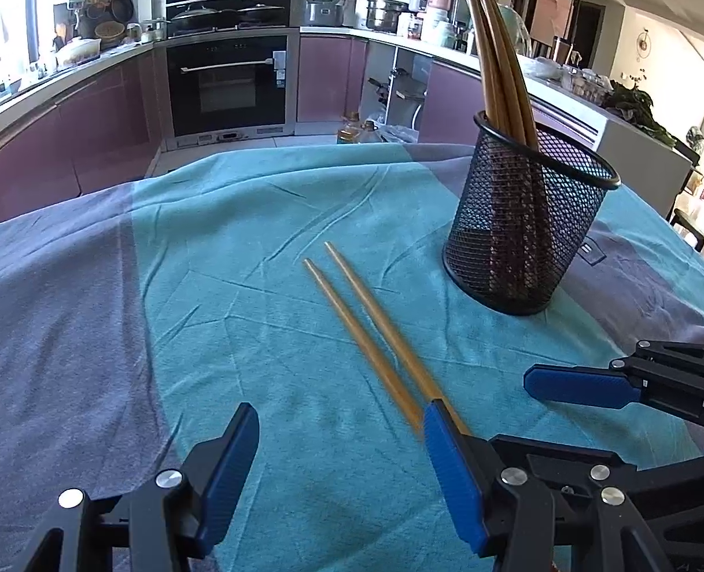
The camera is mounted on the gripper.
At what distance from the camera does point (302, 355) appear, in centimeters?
15.9 cm.
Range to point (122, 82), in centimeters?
115.9 cm.
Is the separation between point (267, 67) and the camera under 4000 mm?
Yep.
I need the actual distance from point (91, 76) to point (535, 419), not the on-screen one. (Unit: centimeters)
141.3 cm.
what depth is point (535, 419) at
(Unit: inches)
5.7 in.
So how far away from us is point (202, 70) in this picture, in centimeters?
173.9 cm.
